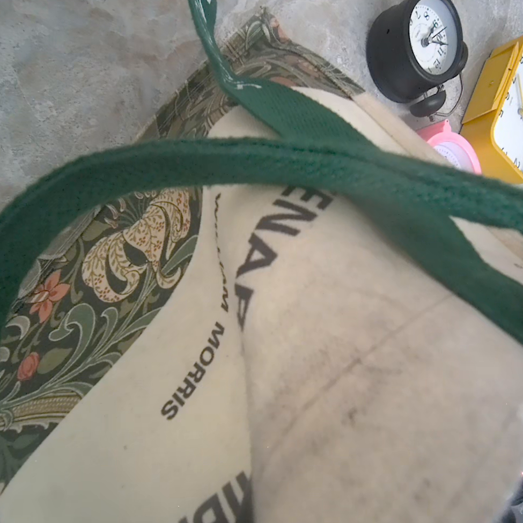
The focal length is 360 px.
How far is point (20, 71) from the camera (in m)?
0.25
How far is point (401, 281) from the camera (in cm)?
7.5
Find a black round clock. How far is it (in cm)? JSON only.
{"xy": [415, 36], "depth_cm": 35.9}
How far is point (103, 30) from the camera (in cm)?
26.7
